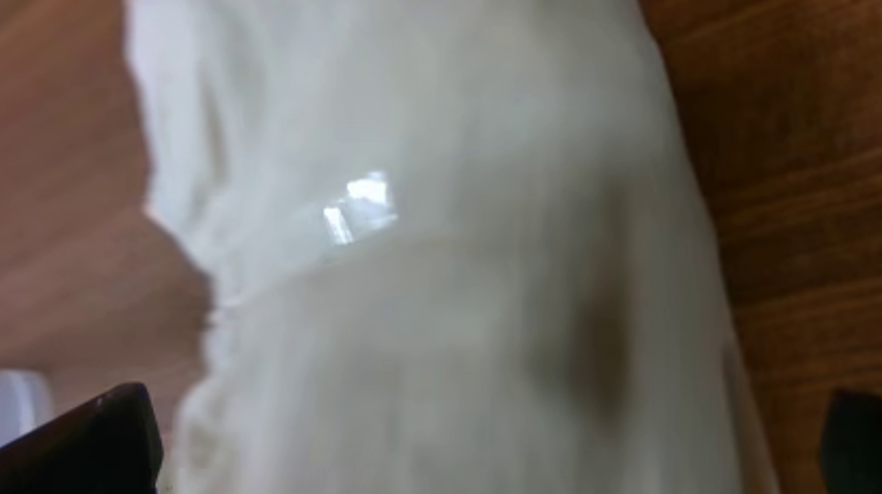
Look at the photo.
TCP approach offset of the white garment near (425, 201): 2.3 inches
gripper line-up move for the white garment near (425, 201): 0.7 inches to the left, 0.2 inches up
